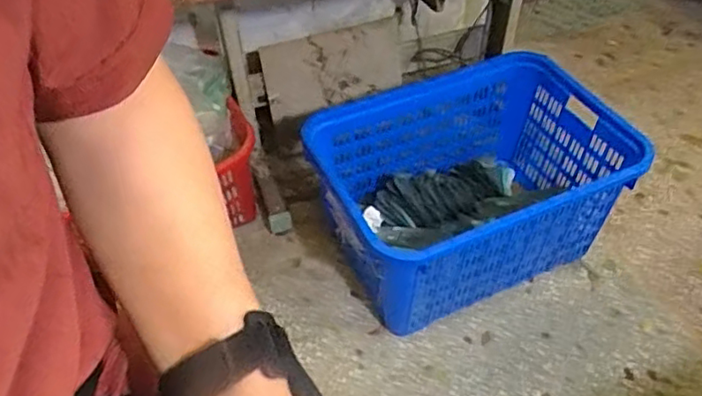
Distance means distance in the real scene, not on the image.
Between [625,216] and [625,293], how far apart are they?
0.752ft

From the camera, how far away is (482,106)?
1.503 meters

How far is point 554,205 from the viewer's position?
3.811 feet

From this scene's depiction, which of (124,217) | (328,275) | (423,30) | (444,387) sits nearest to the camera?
(124,217)

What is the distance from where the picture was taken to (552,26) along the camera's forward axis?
211.3 cm

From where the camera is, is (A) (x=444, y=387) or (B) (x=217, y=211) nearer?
(B) (x=217, y=211)

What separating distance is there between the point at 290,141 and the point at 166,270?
133.2 centimetres

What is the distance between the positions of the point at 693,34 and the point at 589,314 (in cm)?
111.3

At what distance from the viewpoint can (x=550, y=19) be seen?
2.085m

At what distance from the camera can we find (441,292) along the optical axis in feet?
4.130

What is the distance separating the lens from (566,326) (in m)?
1.337

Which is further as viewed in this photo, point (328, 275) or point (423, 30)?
point (423, 30)

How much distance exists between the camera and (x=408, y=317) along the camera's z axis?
127.4 cm

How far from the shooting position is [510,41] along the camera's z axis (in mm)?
2284

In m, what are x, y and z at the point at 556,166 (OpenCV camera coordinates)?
(0.501, -0.077, 1.489)

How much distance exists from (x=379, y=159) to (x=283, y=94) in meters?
0.333

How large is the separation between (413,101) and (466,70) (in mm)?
138

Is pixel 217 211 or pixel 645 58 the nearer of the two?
pixel 217 211

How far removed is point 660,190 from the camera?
62.61 inches

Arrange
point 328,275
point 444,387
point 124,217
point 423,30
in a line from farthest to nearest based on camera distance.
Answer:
1. point 423,30
2. point 328,275
3. point 444,387
4. point 124,217

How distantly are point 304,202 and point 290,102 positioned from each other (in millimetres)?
274

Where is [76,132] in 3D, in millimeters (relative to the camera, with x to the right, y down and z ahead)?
(-143, -34, 316)

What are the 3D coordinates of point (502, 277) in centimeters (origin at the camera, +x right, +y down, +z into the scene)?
(33.3, 17.3, 134.5)
